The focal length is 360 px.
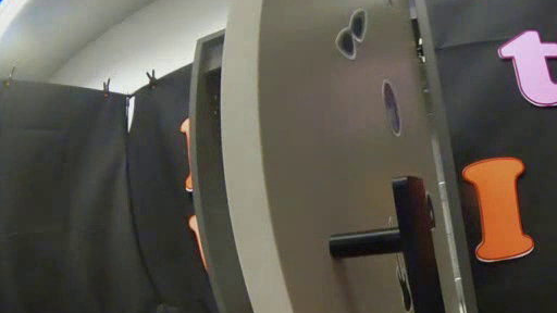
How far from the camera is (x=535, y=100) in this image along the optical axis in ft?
2.287

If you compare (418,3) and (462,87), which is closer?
(418,3)

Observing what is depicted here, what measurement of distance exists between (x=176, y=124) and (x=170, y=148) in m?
0.097

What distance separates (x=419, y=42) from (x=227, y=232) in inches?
16.98

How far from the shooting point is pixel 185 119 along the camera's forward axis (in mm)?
1275

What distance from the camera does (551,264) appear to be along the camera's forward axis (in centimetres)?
61.0

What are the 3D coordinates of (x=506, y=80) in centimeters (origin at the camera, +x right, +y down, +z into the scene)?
(53.4, -24.3, 74.2)

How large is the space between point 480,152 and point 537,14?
50.4 cm

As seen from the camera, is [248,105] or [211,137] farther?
[211,137]

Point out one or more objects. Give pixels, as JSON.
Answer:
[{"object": "grey cabinet door", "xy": [305, 175]}]

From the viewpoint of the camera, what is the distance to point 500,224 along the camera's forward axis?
697 mm

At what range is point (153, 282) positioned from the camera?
3.917 feet

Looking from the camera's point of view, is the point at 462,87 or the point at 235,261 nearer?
the point at 235,261

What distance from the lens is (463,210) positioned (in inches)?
29.44

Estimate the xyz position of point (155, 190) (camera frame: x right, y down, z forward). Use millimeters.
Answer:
(-477, 115, 1286)

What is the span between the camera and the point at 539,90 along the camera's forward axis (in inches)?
27.43

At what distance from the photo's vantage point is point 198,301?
1120mm

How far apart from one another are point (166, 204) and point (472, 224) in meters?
1.007
